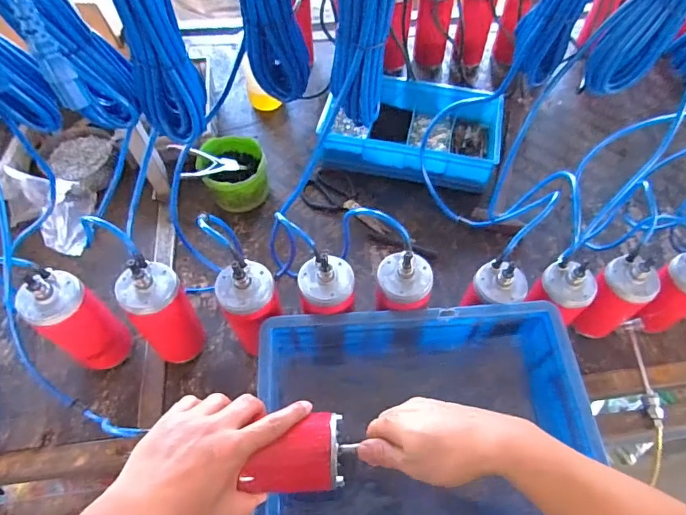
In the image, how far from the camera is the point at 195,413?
409 mm

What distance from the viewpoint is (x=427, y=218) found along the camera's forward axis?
0.817m

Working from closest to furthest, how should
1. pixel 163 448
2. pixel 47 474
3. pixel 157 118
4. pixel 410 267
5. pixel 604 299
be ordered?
pixel 163 448 → pixel 157 118 → pixel 410 267 → pixel 47 474 → pixel 604 299

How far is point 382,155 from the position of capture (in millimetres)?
855

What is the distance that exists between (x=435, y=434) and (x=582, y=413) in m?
0.261

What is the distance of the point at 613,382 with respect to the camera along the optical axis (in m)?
0.670

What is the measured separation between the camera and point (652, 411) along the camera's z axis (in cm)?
61.2

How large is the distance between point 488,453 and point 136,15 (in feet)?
1.529

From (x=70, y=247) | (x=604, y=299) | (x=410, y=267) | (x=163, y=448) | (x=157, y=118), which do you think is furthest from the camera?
(x=70, y=247)

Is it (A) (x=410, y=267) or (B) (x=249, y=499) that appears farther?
(A) (x=410, y=267)

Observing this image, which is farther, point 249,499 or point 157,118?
point 157,118

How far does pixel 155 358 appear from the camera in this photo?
68.2 centimetres

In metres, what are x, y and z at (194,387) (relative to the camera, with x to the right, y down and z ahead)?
(-0.224, 0.201, 0.666)

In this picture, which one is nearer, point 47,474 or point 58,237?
point 47,474

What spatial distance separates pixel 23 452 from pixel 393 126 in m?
0.830

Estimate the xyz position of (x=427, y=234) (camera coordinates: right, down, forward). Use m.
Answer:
(0.159, -0.039, 0.802)

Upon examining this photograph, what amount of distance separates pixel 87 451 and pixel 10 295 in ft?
0.794

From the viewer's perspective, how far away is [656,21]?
446 millimetres

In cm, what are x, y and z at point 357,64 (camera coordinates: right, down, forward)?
(1.6, -18.1, 43.8)

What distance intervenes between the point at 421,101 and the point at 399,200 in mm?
224

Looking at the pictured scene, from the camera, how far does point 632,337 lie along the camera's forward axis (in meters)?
0.674

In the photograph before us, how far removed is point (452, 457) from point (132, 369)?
53.1 centimetres

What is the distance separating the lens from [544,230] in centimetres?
81.3
